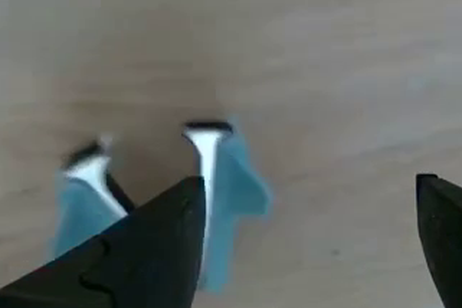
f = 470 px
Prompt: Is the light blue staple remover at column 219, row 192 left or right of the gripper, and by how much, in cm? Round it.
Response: Left 2 centimeters.

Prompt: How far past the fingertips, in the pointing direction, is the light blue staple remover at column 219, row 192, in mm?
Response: 20 millimeters.

